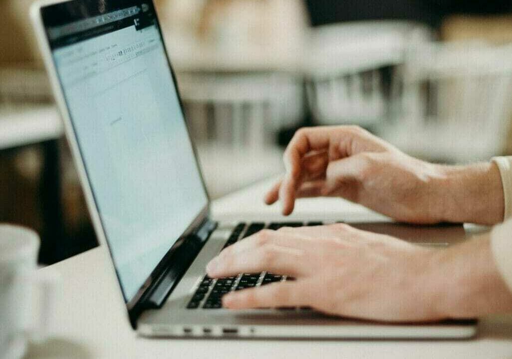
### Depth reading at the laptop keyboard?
Maybe 77.9 centimetres.

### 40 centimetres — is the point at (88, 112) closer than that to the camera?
no

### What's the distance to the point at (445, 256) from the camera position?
Looks like 72.5 centimetres.

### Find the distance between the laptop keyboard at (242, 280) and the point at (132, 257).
Roughly 9.4 centimetres.

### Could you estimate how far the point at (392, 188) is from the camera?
About 92.2 centimetres.

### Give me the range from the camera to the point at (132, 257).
About 75.4 centimetres.

